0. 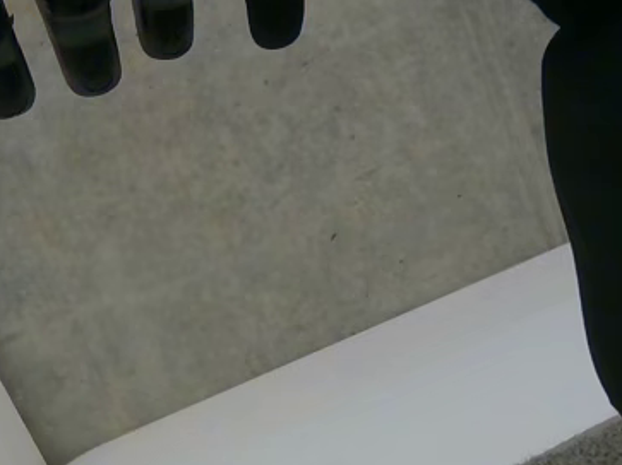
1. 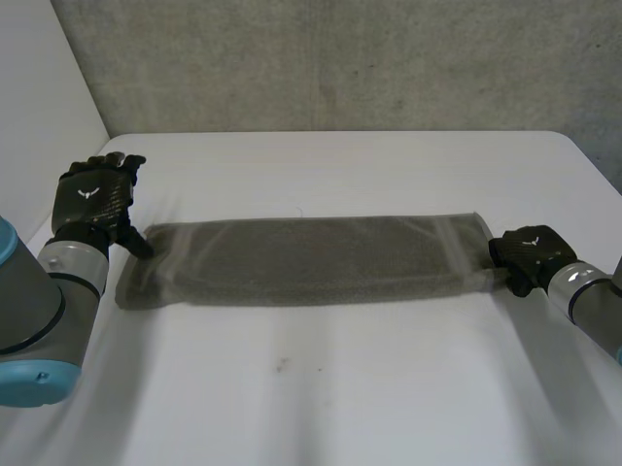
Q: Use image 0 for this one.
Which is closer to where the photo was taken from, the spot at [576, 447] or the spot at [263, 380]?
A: the spot at [576, 447]
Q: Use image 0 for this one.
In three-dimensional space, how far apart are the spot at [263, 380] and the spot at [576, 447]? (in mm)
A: 376 millimetres
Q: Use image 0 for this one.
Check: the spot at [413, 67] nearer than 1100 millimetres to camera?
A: yes
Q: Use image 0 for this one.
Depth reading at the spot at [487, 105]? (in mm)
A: 670 millimetres
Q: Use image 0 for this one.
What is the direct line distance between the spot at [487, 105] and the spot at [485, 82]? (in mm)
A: 21 millimetres
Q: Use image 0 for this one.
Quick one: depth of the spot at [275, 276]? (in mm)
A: 667 millimetres
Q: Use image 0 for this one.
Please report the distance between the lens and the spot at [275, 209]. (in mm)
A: 661 millimetres
